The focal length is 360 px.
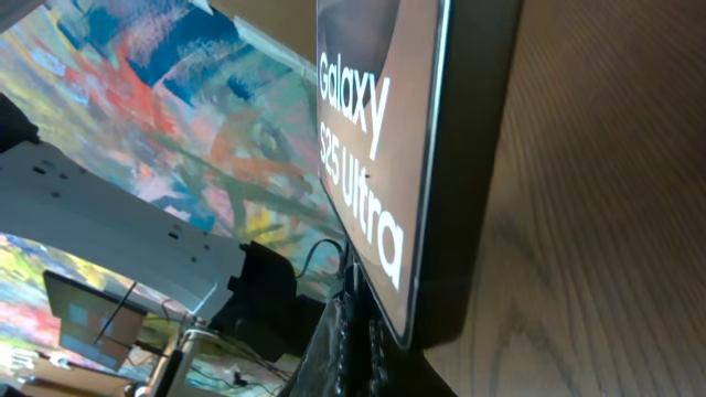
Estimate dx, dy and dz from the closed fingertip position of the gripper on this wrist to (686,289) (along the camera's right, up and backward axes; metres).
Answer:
(0.171, -0.012, -0.085)

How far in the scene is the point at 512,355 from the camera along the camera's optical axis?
0.799 feet

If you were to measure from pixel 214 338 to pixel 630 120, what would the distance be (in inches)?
14.69

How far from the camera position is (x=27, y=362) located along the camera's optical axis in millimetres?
2713

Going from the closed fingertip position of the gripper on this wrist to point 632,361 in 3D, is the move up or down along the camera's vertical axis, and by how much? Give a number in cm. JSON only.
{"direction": "down", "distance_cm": 5.1}

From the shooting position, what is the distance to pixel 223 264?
1.100ft

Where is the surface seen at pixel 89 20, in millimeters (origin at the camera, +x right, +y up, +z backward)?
(-559, 379, -762)

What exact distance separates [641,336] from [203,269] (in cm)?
31.4

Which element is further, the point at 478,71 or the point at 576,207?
the point at 576,207

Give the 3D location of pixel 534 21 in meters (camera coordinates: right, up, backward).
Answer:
(0.211, 0.200, -0.406)

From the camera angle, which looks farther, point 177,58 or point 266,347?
point 177,58

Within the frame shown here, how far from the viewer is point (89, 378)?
2804mm

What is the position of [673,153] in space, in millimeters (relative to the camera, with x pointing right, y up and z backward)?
(196, 26, -214)

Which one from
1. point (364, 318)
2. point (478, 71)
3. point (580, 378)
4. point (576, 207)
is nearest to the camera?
point (478, 71)

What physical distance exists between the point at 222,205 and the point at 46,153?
2.839 ft

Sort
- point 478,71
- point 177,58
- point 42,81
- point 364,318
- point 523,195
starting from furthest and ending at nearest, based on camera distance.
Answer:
point 42,81 → point 177,58 → point 523,195 → point 364,318 → point 478,71

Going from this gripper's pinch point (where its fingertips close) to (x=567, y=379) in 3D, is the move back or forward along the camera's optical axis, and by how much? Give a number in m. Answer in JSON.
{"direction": "forward", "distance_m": 0.112}

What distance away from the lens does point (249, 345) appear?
1.103 ft

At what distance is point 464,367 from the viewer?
272mm

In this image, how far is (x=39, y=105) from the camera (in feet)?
3.089

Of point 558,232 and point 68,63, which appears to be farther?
point 68,63

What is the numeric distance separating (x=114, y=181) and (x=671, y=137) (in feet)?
4.275

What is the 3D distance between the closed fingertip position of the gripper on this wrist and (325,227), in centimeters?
106.7

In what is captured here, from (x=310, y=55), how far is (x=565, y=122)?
0.580 metres

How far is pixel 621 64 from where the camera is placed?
10.89 inches

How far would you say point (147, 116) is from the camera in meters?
0.923

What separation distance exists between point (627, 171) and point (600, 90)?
85 mm
